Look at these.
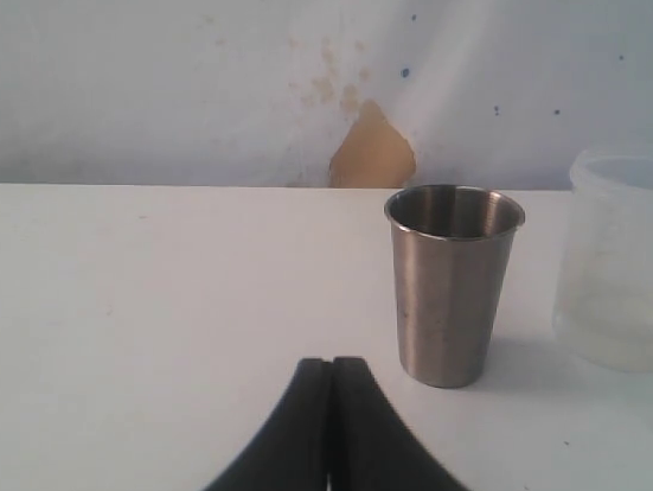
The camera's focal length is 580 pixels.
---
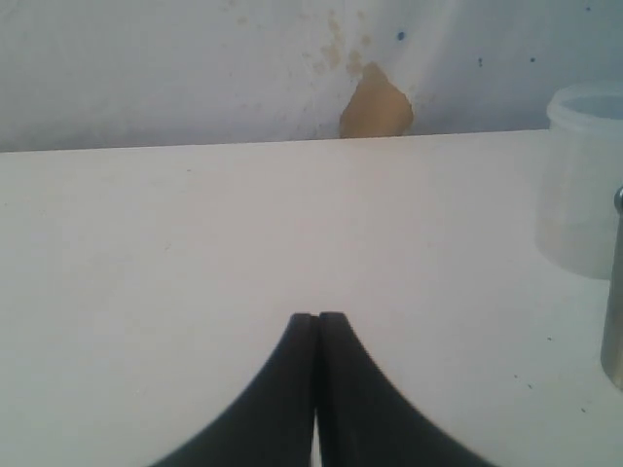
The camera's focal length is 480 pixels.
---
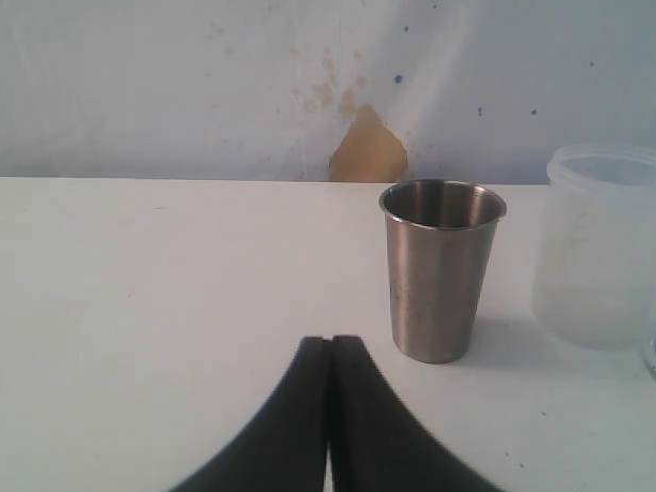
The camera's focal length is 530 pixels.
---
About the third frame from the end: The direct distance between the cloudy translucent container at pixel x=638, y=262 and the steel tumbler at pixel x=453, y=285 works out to 12.4 cm.
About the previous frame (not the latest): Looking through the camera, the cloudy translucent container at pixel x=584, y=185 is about 36.4 cm away.
